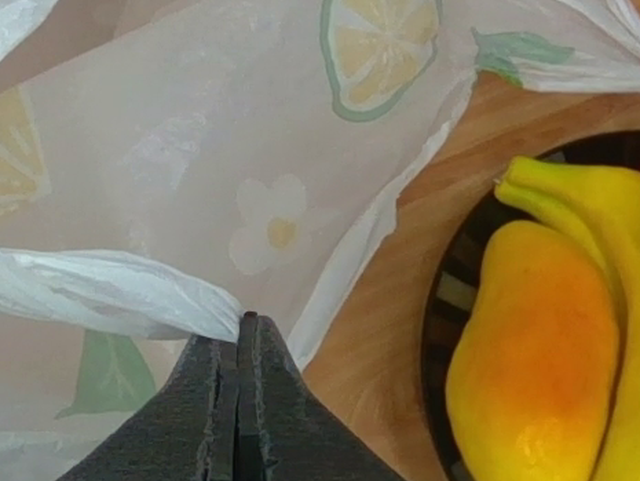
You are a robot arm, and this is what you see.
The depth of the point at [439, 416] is 39 cm.
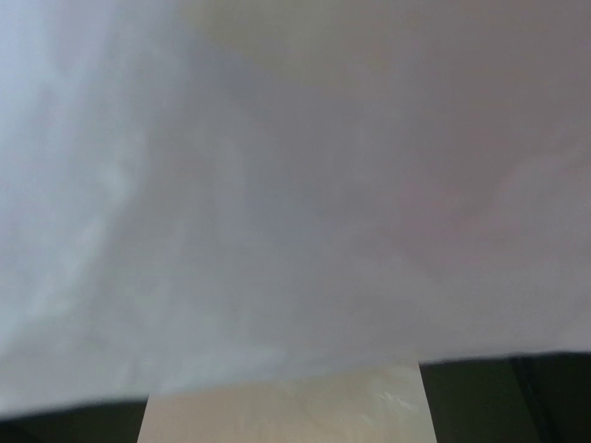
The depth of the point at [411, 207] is 19 cm.
